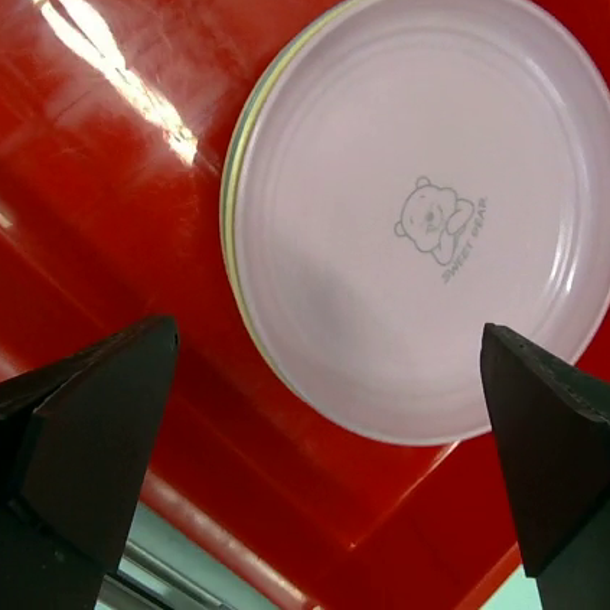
Question: If we only count the gripper's forward direction, how far is the red plastic bin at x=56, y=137 from the fingertips, in cm? Reply in plain English.
Answer: 11.4 cm from the fingertips.

Question: How much further along its pointing direction must the tool tip go to reach the level of the pink plate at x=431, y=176, in cm? Reply in plain English.
Answer: Approx. 11.0 cm.

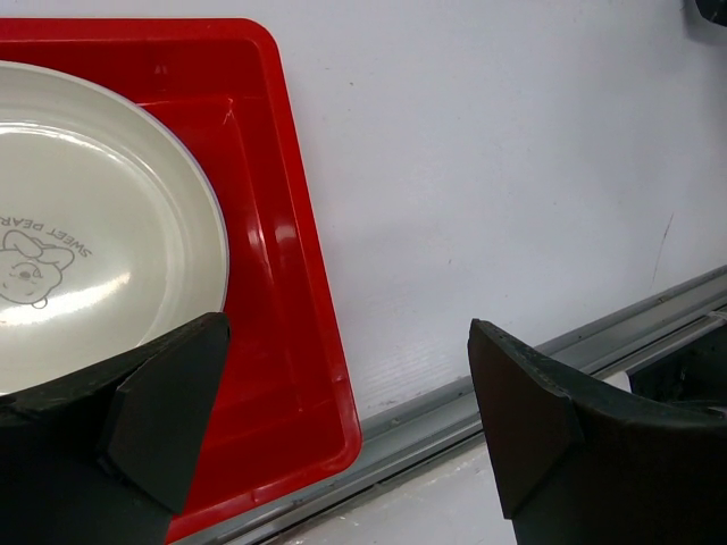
Question: If we only count the gripper's forward direction, how far is the cream plate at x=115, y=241 from the fingertips, in cm? Reply in plain English.
Answer: 9.6 cm from the fingertips.

Question: How much further along its pointing direction must the tool tip go to reach the level of the red plastic bin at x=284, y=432, in cm? Reply in plain English.
Answer: Approx. 4.0 cm.

